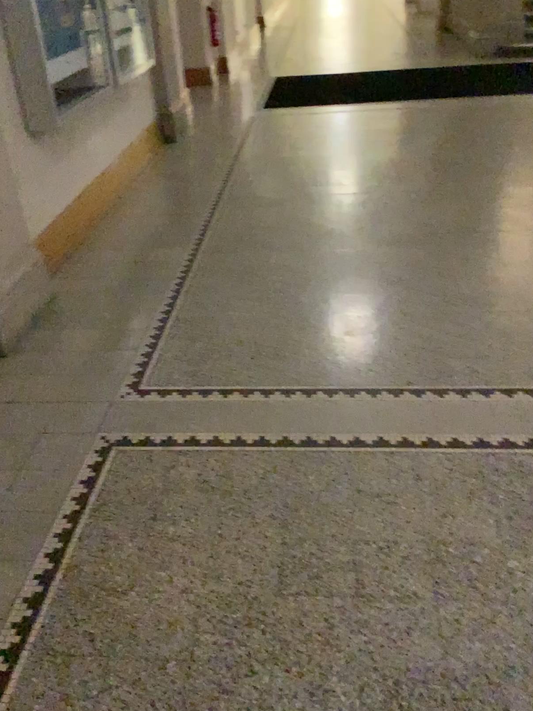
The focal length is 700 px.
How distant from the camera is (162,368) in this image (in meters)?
2.89

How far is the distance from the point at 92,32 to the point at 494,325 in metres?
3.18

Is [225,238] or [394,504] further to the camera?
[225,238]

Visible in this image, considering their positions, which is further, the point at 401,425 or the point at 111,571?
the point at 401,425

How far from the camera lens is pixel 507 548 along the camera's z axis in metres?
1.95

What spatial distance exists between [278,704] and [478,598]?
0.58 m

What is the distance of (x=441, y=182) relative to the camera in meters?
4.75

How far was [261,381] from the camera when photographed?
276 cm

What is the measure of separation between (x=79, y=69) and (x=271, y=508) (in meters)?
3.33

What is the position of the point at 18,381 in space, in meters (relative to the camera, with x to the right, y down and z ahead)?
(-1.01, 0.11, 2.86)

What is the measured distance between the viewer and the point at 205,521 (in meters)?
2.11

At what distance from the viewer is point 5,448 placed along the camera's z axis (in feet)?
8.10

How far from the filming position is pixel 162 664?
1.69 metres

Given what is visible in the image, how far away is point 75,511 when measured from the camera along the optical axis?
2.17 metres

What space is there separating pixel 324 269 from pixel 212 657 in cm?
234

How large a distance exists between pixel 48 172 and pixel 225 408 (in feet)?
7.41

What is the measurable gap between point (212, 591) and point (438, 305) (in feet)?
6.15

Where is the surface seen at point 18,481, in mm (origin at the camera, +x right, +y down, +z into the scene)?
(-809, 412, 2306)

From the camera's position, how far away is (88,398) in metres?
2.72

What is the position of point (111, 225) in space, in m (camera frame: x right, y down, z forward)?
(-0.97, -0.82, 4.41)

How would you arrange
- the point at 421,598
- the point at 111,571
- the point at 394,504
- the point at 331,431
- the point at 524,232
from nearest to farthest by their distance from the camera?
the point at 421,598, the point at 111,571, the point at 394,504, the point at 331,431, the point at 524,232

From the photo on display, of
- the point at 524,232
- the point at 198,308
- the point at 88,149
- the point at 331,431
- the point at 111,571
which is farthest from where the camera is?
the point at 88,149

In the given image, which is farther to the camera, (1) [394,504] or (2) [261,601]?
(1) [394,504]
